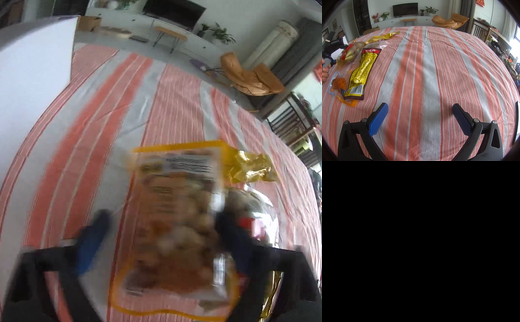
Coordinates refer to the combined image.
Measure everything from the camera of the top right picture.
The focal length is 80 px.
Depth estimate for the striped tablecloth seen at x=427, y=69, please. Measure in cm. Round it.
Roughly 16 cm.
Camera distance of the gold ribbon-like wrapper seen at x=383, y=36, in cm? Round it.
Roughly 26 cm.
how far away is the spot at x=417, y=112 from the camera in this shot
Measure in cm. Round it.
Roughly 11 cm.
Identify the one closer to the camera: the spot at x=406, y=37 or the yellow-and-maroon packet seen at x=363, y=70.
The yellow-and-maroon packet seen at x=363, y=70.
